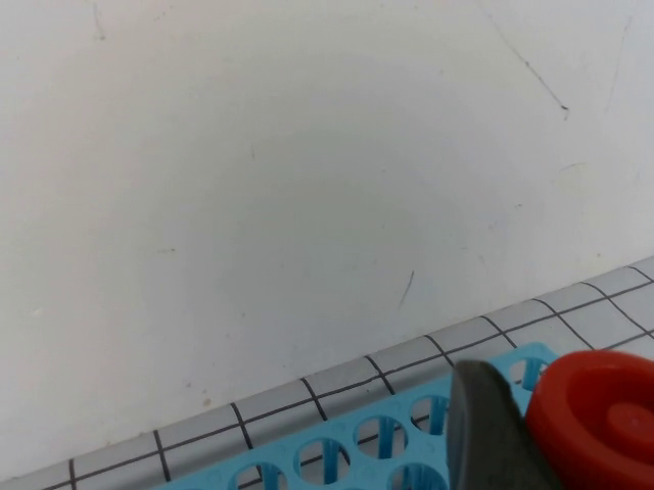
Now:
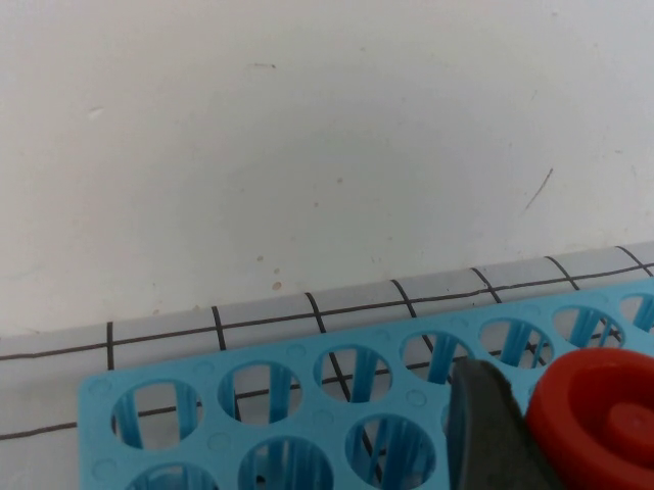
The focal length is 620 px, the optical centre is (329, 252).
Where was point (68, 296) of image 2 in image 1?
[34, 446]
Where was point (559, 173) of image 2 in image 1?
[419, 274]
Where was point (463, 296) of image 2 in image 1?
[359, 384]
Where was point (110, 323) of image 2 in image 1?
[71, 459]
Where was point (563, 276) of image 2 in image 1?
[438, 352]
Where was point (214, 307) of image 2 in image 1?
[155, 431]
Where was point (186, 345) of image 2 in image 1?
[136, 469]
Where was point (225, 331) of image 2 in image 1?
[167, 452]
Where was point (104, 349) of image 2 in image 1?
[69, 486]
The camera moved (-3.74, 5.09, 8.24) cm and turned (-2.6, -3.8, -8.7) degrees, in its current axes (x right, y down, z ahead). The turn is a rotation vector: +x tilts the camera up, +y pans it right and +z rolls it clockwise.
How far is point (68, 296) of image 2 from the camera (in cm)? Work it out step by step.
Same point in image 1: (34, 446)
Lens distortion: small
With the camera's turn undone = (34, 446) rotated by (2.6, 3.8, 8.7) degrees = (63, 369)
Parallax in y = 369 - 296 = 73 px
Pixels from centre = 369 - 252 = 117 px
Depth = (focal length × move down - pixels from centre × move ahead) / parallax = (620 × 5.09 - 117 × 8.24) / 73 = (3155.8 - 964.08) / 73 = 2191.72 / 73 = 30.0 cm
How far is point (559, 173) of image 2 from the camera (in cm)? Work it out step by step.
Same point in image 1: (419, 274)
Lens distortion: small
With the camera's turn undone = (419, 274) rotated by (2.6, 3.8, 8.7) degrees = (459, 263)
Parallax in x = 459 - 559 = -100 px
Pixels from centre = 459 - 329 = 130 px
Depth = (focal length × move right - pixels from centre × move ahead) / parallax = (620 × (-3.74) - 130 × 8.24) / (-100) = (-2318.8 - 1071.2) / (-100) = -3390 / (-100) = 33.9 cm
